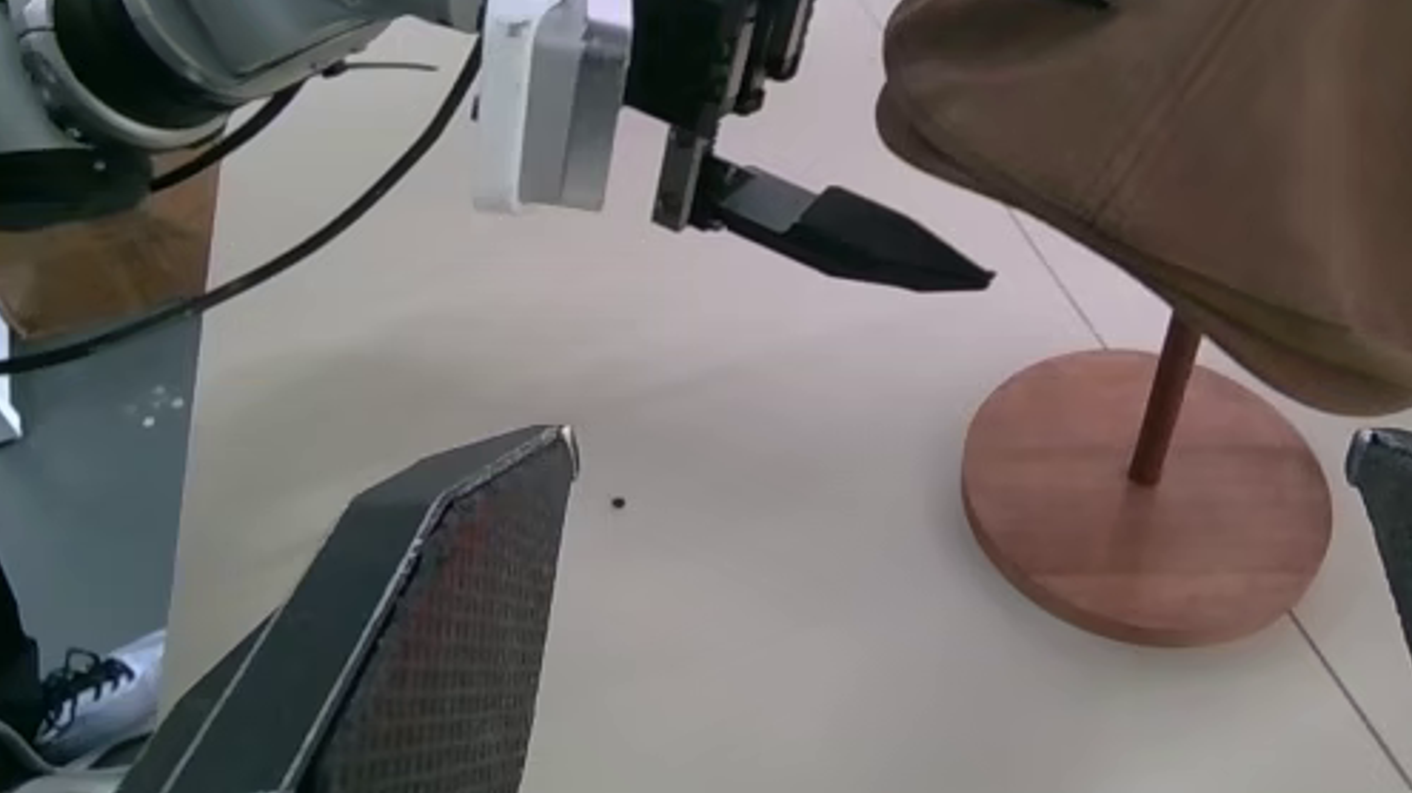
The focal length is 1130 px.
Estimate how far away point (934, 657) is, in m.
0.386
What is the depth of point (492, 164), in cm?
25.4
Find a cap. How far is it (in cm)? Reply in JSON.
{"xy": [1333, 64], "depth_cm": 26.2}
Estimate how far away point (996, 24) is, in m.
0.284
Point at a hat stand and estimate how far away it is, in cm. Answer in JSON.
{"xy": [1150, 509], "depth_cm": 41.9}
